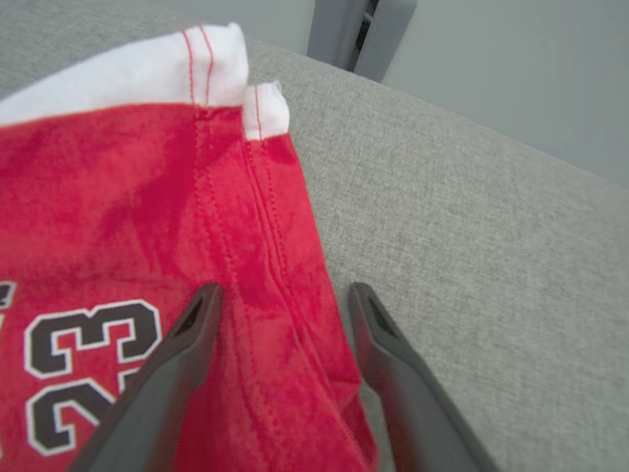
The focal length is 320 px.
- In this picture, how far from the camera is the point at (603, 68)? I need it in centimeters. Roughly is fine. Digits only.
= 35
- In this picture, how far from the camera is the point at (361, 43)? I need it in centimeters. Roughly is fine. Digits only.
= 43
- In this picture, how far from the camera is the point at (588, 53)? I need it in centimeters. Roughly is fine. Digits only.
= 35
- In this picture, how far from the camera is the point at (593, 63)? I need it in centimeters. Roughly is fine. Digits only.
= 35
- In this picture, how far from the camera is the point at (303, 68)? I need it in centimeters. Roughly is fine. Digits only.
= 15
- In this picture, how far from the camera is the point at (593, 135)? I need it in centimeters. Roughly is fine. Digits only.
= 42
